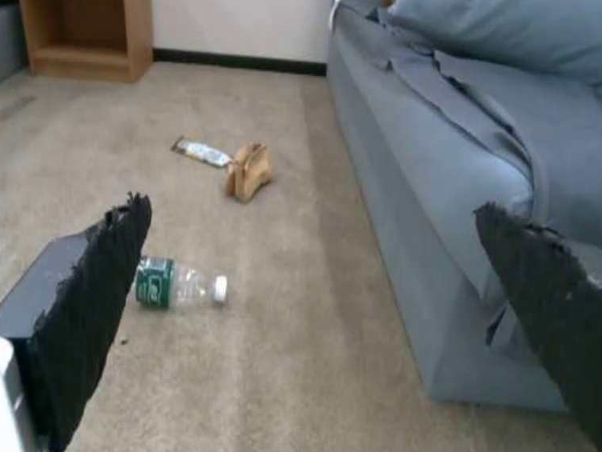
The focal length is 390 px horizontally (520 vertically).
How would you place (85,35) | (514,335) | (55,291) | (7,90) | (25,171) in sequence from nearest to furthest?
(55,291) < (514,335) < (25,171) < (7,90) < (85,35)

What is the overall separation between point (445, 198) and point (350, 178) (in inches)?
25.21

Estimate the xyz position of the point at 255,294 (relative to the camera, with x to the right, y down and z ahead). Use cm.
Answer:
(-8.6, 9.6, 73.5)

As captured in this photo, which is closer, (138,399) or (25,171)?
(138,399)

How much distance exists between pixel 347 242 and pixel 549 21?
489 millimetres

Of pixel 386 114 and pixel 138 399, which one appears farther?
pixel 386 114

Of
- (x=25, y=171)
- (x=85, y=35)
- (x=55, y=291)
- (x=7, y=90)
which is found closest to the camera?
(x=55, y=291)

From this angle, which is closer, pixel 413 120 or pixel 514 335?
pixel 514 335

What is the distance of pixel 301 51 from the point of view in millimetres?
1834

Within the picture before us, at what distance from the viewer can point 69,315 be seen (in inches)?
2.84

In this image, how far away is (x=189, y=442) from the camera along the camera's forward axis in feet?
1.685

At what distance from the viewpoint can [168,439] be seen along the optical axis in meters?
0.513

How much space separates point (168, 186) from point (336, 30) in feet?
2.558

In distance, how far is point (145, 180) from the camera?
982 millimetres

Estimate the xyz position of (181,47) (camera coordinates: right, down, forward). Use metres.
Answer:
(-0.563, -0.628, 1.780)

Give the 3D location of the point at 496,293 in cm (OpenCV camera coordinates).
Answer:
(22.0, 5.6, 45.2)

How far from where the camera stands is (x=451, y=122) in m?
0.524

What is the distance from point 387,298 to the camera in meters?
0.773

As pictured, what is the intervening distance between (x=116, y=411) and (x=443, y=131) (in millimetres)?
530

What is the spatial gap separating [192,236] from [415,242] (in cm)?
46.1

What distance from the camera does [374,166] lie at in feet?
2.945

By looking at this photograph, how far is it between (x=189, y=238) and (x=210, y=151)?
331mm

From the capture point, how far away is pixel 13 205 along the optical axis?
82.9cm
